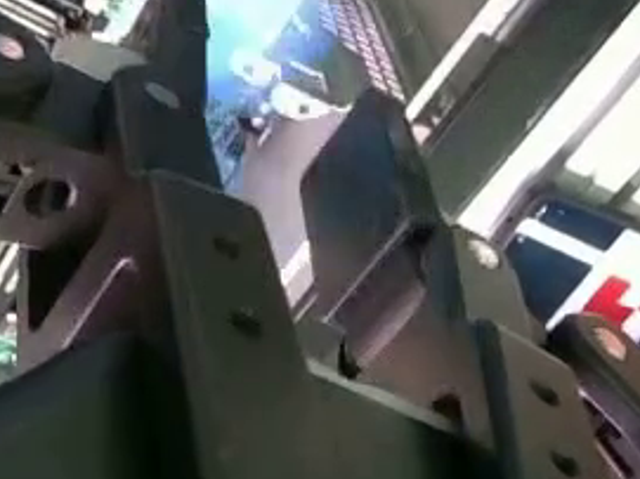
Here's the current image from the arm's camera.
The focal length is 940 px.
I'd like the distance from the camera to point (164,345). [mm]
81

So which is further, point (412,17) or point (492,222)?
point (492,222)

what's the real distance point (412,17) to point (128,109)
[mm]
226

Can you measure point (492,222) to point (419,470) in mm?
378

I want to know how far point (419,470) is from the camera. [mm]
92

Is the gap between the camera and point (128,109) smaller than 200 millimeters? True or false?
true

